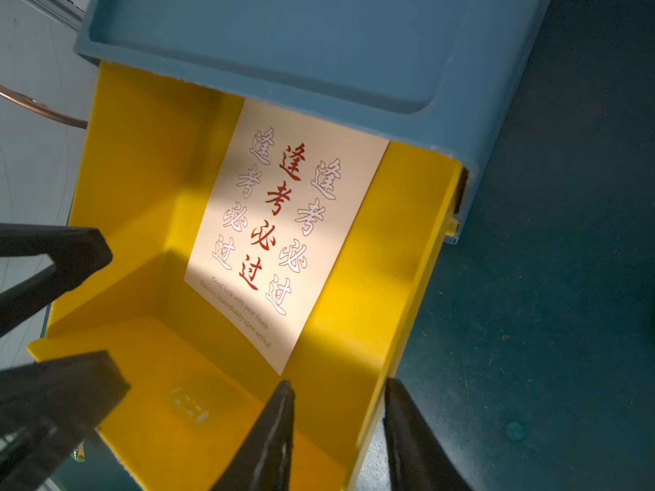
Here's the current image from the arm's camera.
the depth at the surface at (633,453)? Answer in centimeters.
Answer: 20.9
The surface at (343,99) — depth? Answer in centimeters.
Answer: 7.9
If I'm looking through this camera, how far away is the surface at (141,55)? Answer in centimeters.
Answer: 11.8
Work out how far the surface at (267,453) is from the camera's viewpoint. Answer in centimeters.
Answer: 6.5
What's the z-distance of the surface at (243,214) from the camera? Answer in centimeters.
Answer: 18.5
